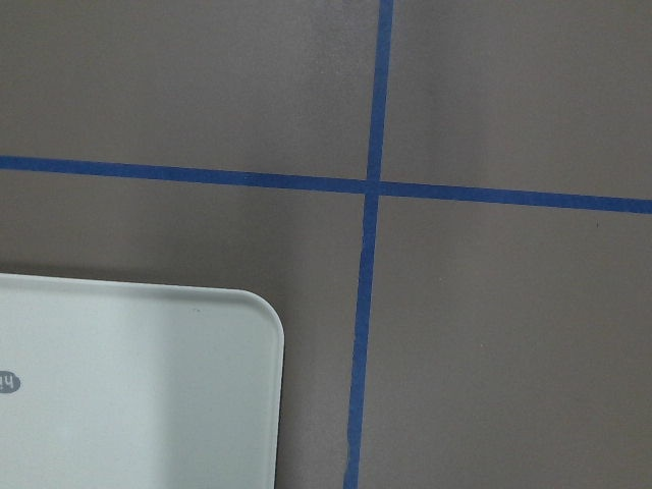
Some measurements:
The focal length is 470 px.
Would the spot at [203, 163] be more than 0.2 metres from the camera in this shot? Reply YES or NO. YES
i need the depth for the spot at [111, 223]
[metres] 0.345 metres
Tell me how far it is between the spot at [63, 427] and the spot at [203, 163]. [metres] 0.217 metres
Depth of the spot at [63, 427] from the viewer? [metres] 0.339 metres
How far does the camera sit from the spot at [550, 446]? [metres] 0.336 metres
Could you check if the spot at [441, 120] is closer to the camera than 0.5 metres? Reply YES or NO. YES
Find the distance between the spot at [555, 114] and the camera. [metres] 0.340 metres
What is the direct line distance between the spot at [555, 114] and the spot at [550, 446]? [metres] 0.239 metres
